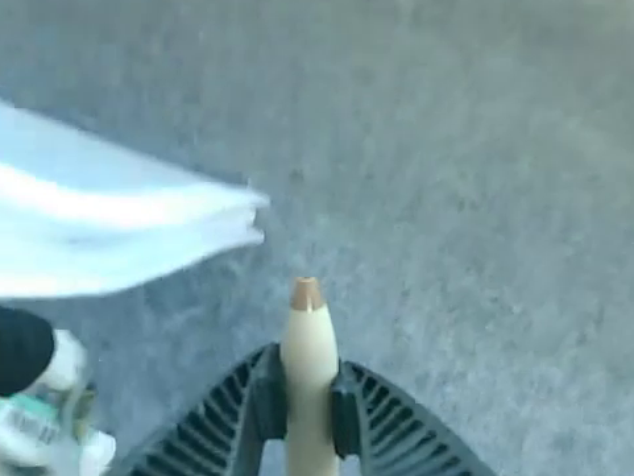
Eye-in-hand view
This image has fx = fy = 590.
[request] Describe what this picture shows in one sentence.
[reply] A gripper with dark ribbed fingers holds a cream pen-like object over a mottled grey surface, with a blurry white item and some clutter at the left.
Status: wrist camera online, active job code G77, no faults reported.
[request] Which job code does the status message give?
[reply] G77
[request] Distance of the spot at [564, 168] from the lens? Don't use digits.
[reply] thirty-one centimetres
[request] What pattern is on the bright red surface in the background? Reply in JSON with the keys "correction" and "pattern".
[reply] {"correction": "the surface is grey, not bright red", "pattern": "mottled"}
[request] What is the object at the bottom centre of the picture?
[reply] It is a cream pen or pencil-like object with a brownish tip.
